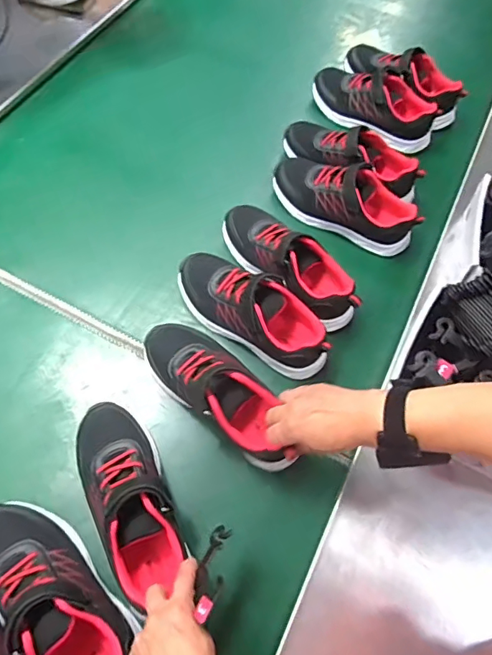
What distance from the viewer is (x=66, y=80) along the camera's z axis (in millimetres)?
902

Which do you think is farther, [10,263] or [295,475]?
[10,263]

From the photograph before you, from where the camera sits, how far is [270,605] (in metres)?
0.558

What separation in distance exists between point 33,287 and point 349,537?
1.786ft

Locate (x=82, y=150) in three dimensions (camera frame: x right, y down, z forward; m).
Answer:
(-0.302, -0.326, 0.851)

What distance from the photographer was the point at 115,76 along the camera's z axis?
35.99 inches

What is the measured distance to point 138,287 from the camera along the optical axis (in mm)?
708

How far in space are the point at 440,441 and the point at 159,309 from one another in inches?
16.55

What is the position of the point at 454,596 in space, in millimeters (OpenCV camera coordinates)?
(229, 295, 536)

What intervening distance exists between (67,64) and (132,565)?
0.918 m

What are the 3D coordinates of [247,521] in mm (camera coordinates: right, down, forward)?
(2, 236, 588)

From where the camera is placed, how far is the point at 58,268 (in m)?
0.724

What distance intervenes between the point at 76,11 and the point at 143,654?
1146 millimetres

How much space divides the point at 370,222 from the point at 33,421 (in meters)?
0.555

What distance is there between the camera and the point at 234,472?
60.5 cm

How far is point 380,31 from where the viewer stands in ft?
3.463

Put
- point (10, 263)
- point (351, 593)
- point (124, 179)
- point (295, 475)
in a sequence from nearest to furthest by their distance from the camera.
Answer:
point (351, 593) < point (295, 475) < point (10, 263) < point (124, 179)

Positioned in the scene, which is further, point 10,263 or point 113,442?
point 10,263

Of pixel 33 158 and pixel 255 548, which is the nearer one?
pixel 255 548

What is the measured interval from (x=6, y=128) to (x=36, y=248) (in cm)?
28.5

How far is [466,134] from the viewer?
0.907m

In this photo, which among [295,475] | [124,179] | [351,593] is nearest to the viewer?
[351,593]

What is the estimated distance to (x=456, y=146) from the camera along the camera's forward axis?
2.899ft
